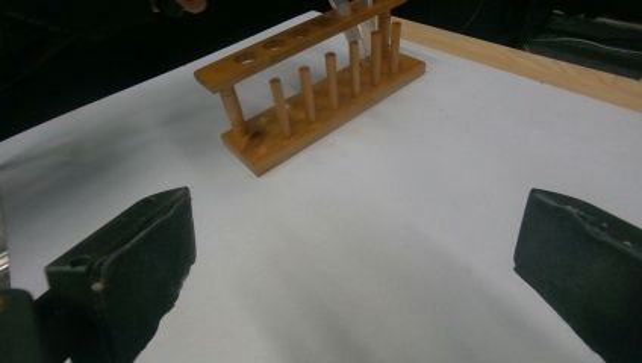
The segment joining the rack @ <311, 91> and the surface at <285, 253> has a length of 15.0 cm.
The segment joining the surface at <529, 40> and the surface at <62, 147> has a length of 189.5 cm.
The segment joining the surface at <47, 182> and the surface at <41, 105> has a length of 21.2 cm.
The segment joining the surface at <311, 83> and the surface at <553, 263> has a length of 25.2 cm.
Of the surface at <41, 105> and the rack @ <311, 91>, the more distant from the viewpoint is the surface at <41, 105>.
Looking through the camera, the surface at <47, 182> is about 33.2 cm away.
